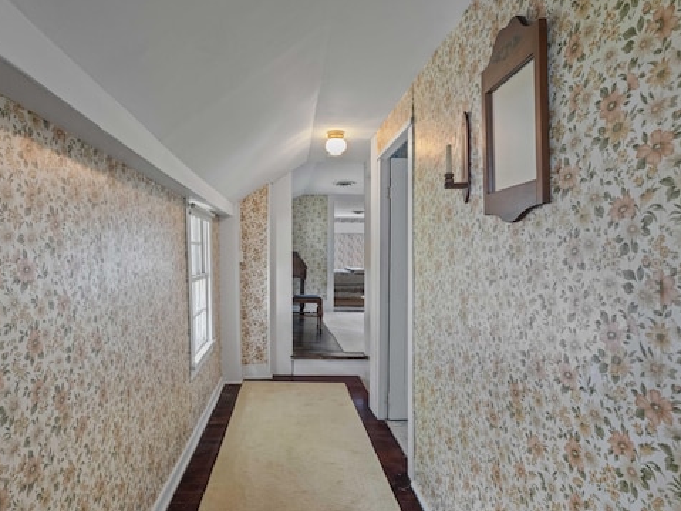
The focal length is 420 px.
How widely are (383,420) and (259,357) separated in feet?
5.10

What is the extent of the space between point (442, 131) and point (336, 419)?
7.68 feet

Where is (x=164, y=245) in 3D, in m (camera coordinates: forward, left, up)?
(2.22, 0.97, 0.06)

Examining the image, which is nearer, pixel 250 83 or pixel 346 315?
pixel 250 83

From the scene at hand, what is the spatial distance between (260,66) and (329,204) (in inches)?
258

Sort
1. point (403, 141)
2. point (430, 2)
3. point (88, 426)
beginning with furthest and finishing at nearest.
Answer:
point (403, 141) → point (430, 2) → point (88, 426)

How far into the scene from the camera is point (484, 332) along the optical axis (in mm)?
1523

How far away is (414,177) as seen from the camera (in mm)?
2412

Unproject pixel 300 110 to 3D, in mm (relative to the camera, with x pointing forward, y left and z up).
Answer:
(2510, 247, 865)

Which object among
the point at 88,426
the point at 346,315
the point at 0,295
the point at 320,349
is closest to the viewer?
the point at 0,295

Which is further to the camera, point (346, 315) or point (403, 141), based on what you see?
point (346, 315)

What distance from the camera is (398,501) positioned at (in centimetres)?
228

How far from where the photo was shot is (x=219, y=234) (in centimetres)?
408

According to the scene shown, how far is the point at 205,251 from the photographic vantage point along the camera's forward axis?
3601mm

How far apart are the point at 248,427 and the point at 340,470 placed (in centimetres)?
89

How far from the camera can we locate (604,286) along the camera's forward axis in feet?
3.08

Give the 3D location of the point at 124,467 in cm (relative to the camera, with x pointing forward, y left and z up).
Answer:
(160, 86, -84)

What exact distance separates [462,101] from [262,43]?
81cm

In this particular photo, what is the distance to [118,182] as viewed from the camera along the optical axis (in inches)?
62.7

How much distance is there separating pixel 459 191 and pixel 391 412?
221cm

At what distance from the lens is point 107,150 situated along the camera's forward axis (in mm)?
1388

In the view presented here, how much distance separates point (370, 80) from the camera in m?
2.31

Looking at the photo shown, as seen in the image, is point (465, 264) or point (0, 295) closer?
point (0, 295)
